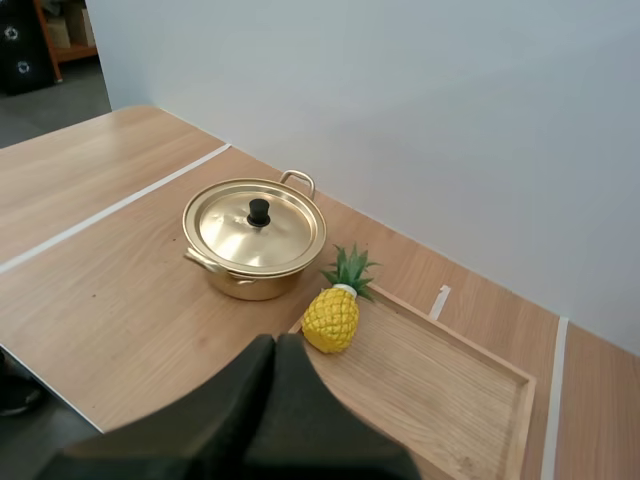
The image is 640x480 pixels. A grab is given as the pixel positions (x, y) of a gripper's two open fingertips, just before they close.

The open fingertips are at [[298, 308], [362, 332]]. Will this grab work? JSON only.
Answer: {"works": true}

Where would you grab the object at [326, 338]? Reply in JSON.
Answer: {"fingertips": [[299, 300], [369, 336]]}

